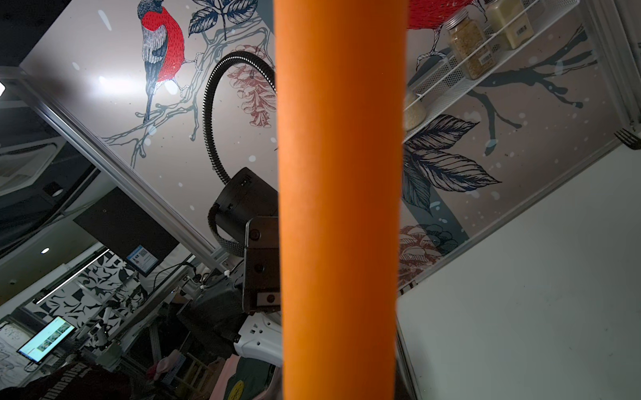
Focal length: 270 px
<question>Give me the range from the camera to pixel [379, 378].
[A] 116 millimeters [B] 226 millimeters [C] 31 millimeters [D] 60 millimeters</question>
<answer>[D]</answer>
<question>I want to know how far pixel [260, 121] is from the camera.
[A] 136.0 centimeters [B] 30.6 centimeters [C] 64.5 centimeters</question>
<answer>[C]</answer>
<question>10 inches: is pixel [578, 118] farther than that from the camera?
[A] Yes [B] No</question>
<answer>[A]</answer>
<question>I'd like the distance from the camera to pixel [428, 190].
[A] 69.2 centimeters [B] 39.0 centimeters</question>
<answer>[A]</answer>
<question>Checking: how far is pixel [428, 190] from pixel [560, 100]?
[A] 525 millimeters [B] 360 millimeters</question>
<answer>[B]</answer>
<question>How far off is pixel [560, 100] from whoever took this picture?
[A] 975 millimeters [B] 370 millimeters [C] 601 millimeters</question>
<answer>[C]</answer>
